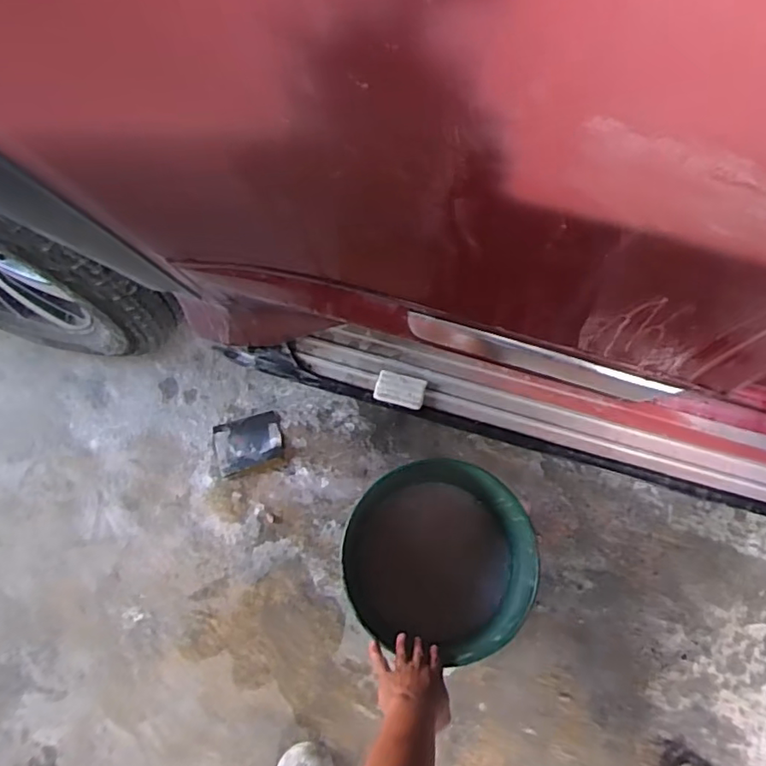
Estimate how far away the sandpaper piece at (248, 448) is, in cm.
120.5
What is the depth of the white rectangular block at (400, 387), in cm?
88.2
